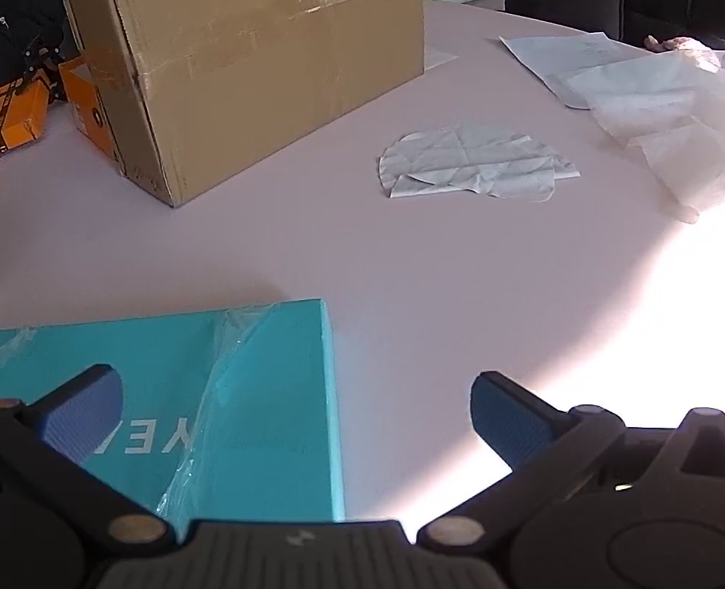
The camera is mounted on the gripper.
Of the two, the surface at (456, 260) and the lid seen at (217, 390), which is closest to the camera? Return JSON. Answer: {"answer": "lid seen at (217, 390)"}
Of the two, the surface at (298, 412) and the surface at (323, 217), which is closest to the camera? Return JSON. Answer: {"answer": "surface at (298, 412)"}
Of the two, the surface at (123, 185) and the brown cardboard box seen at (247, 33), which is closest to the camera? Return JSON. Answer: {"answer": "brown cardboard box seen at (247, 33)"}
Of the two, the surface at (320, 255) and the surface at (675, 385), which is closest to the camera? Return JSON. Answer: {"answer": "surface at (675, 385)"}
How far does the camera sit from the surface at (190, 77), in meters? Return JSON. Answer: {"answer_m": 0.434}
Distance, the brown cardboard box seen at (247, 33) to the lid seen at (217, 390), in meters? Return JSON. Answer: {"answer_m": 0.340}
Give an estimate of the distance between the surface at (675, 385) and the surface at (456, 260). (in meters) Return JSON. Answer: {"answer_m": 0.187}
The surface at (298, 412) from the surface at (123, 185), distance, in meters? Return JSON. Answer: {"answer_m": 0.387}
